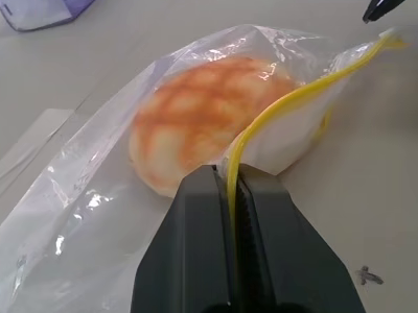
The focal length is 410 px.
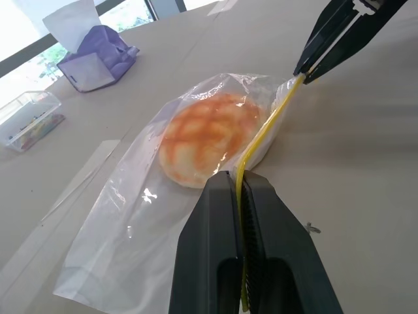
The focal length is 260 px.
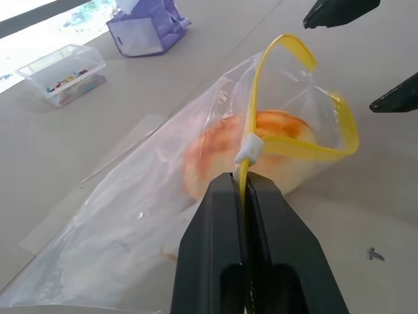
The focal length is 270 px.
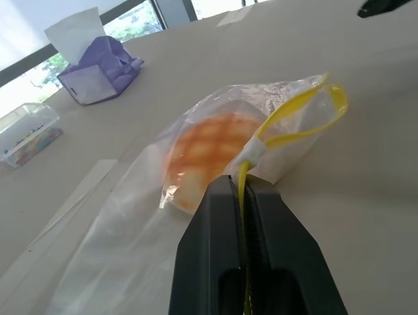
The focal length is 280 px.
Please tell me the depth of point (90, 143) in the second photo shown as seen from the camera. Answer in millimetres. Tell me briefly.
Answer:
Roughly 324 millimetres.
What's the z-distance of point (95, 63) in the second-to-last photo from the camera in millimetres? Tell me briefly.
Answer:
The depth is 429 millimetres.
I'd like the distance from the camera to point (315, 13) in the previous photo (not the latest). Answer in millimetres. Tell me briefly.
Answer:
The camera is 170 millimetres from point (315, 13) in the previous photo (not the latest).
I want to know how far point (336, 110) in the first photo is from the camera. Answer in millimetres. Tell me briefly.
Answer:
Approximately 221 millimetres.
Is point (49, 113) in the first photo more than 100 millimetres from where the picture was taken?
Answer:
yes
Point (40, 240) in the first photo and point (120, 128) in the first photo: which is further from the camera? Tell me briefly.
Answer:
Probably point (120, 128) in the first photo.
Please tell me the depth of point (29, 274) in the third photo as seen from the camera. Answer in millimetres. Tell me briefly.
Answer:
Approximately 193 millimetres.
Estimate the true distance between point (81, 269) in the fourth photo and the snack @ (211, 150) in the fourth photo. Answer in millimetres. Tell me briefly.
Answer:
Around 126 millimetres, point to point.
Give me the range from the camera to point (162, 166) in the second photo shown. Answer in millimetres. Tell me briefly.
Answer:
The camera is 203 millimetres from point (162, 166) in the second photo shown.
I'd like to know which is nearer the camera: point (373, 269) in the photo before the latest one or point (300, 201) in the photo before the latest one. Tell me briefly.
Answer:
Point (373, 269) in the photo before the latest one sits closer.
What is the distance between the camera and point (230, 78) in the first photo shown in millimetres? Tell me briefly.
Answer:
I'd say 204 millimetres.
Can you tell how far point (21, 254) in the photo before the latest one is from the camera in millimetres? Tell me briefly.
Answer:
It's roughly 209 millimetres from the lens.
